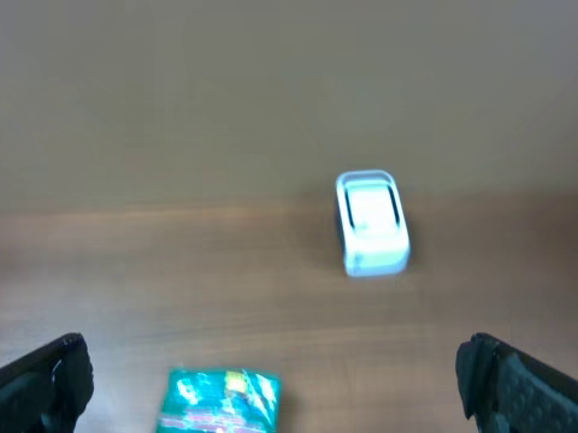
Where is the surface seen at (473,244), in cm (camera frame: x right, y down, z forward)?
(29.2, 4.5, 62.1)

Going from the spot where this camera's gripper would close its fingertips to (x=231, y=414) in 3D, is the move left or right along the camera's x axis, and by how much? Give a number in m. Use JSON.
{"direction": "left", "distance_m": 0.057}

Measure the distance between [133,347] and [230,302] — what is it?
139mm

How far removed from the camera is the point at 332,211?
2.206 ft

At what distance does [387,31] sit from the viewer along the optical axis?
479mm

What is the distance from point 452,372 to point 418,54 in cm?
40.2

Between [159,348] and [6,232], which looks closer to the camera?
[159,348]

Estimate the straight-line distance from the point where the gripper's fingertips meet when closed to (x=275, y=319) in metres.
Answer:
0.451

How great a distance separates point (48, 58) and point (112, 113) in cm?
9.7

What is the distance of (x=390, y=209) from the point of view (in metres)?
0.570

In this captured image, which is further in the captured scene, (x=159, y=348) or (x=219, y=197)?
(x=219, y=197)

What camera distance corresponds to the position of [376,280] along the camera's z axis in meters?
0.575

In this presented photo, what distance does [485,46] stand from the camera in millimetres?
501

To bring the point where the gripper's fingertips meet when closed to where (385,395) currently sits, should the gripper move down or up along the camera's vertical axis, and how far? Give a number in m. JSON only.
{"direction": "down", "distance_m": 0.178}

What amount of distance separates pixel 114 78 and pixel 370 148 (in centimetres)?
37.6

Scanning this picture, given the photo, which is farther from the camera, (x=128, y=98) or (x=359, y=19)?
(x=128, y=98)

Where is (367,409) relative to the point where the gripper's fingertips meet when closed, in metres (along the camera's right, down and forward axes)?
(0.094, 0.190, 0.356)

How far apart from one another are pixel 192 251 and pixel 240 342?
175mm

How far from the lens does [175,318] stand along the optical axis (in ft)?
1.750

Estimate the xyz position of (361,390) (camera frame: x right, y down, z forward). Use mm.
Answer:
(87, 208, 466)

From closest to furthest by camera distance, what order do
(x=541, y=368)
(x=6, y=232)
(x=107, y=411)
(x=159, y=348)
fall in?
(x=541, y=368), (x=107, y=411), (x=159, y=348), (x=6, y=232)

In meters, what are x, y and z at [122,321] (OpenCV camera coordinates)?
(-0.229, 0.145, 0.530)

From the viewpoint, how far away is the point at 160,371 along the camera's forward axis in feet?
1.584

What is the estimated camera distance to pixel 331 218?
66.1 cm

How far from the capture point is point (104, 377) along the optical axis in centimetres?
47.7

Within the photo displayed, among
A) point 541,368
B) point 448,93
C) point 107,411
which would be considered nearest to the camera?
point 541,368

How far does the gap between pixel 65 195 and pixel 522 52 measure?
2.334 feet
